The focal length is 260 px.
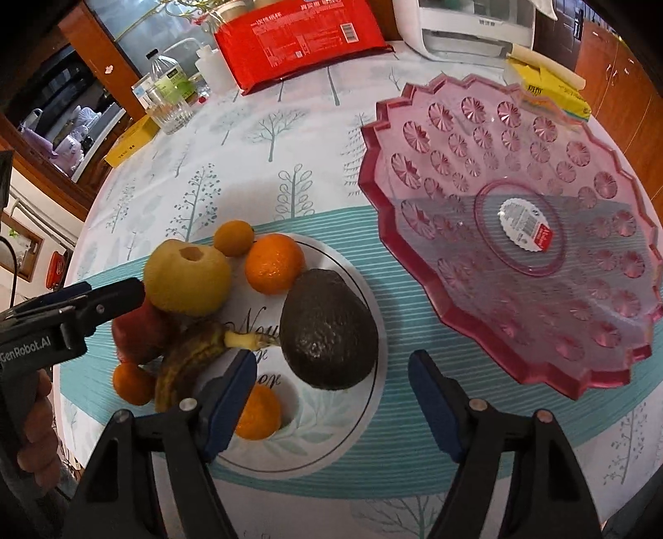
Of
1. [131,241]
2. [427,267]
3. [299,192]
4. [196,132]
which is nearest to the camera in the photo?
[427,267]

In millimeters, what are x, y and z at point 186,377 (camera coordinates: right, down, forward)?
(-115, 73, 165)

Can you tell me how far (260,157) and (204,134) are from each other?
6.95 inches

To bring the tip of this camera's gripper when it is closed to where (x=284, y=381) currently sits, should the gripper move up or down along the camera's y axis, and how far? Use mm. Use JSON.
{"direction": "down", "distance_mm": 32}

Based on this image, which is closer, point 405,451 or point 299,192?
point 405,451

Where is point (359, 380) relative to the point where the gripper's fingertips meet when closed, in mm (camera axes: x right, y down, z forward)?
(13, 15, 1)

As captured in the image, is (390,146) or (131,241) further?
(131,241)

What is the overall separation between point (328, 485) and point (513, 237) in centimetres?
23.4

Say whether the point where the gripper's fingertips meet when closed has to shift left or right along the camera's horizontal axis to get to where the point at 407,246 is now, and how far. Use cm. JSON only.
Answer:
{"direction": "right", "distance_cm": 3.3}

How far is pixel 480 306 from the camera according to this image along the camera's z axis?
0.109 metres

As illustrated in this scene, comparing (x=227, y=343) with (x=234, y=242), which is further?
(x=234, y=242)

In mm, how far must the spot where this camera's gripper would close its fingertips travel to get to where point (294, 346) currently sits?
22

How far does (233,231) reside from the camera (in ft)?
0.643

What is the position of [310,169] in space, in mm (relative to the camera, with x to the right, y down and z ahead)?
(-22, -115, 235)

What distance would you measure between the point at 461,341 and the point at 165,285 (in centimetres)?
20.7

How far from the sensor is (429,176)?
0.169 metres

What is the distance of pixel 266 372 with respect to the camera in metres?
0.176

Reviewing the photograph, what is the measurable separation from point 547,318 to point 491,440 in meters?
0.112

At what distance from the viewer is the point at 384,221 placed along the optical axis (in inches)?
4.63

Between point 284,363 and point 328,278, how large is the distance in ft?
0.239

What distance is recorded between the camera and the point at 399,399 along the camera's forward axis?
0.150m

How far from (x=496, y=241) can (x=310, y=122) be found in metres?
0.250

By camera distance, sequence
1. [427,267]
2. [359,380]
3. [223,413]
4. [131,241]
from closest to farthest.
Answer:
1. [223,413]
2. [427,267]
3. [359,380]
4. [131,241]

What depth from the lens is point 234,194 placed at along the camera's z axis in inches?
9.76

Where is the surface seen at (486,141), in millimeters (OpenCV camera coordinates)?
(145, -136, 179)

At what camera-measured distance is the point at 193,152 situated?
312 millimetres

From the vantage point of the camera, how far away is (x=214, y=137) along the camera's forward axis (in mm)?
311
